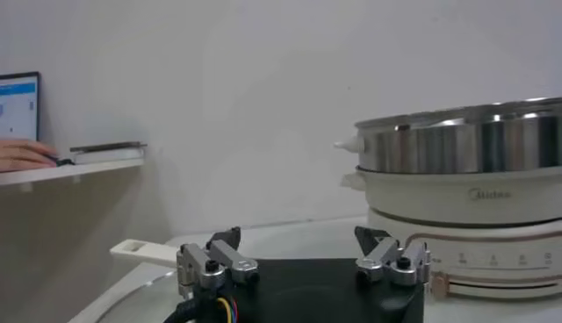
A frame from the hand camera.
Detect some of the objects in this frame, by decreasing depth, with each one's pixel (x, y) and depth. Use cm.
- laptop: [19, 93]; 75.4 cm
- white electric cooker: [481, 185]; 30.8 cm
- stainless steel steamer pot: [520, 135]; 29.2 cm

